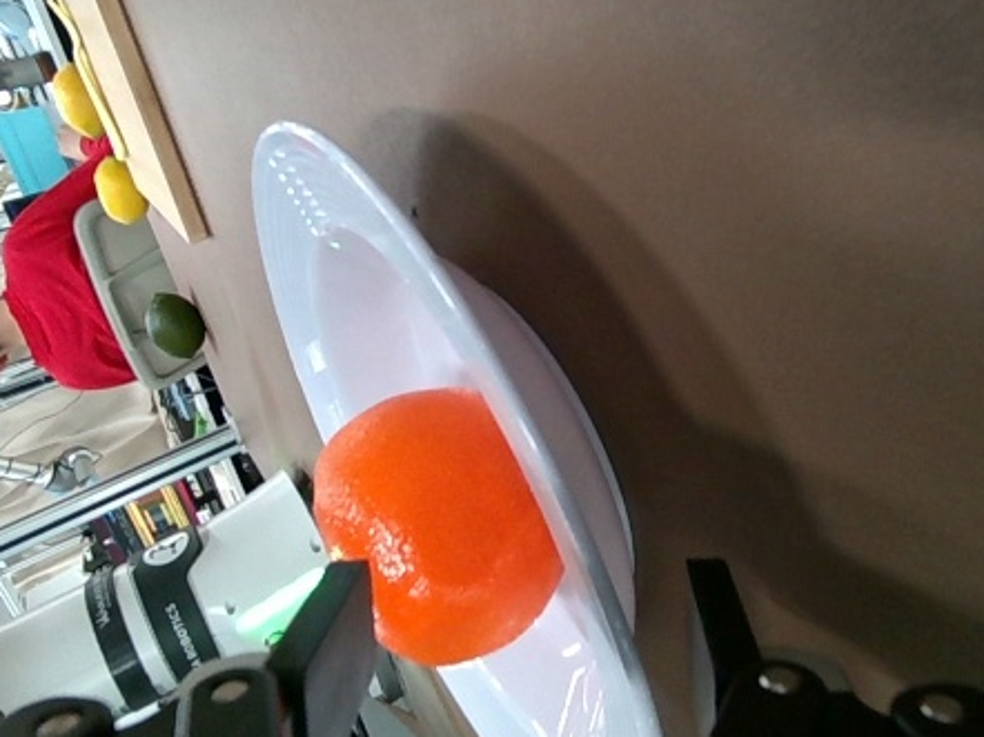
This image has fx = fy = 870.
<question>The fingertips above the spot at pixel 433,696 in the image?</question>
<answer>Yep.</answer>
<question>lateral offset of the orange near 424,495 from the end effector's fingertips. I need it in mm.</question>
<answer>25 millimetres to the left.</answer>
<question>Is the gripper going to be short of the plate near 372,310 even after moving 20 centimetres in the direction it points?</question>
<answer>Nope.</answer>
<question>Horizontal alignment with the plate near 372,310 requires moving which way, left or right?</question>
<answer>Should be left.</answer>
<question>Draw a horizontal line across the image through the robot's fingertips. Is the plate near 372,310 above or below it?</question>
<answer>In the image, the plate near 372,310 is above the robot's fingertips.</answer>
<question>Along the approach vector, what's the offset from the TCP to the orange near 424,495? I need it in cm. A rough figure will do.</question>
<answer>Close to 3 centimetres.</answer>
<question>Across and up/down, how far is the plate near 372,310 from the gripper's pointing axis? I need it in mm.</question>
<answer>Go 56 millimetres to the left and 37 millimetres up.</answer>
